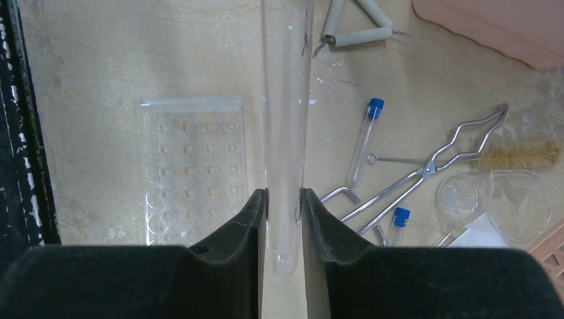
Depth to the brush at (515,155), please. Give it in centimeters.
30.1 cm
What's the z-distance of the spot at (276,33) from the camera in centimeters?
26.4 cm
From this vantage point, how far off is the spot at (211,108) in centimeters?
25.5 cm
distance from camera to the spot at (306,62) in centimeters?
26.8 cm
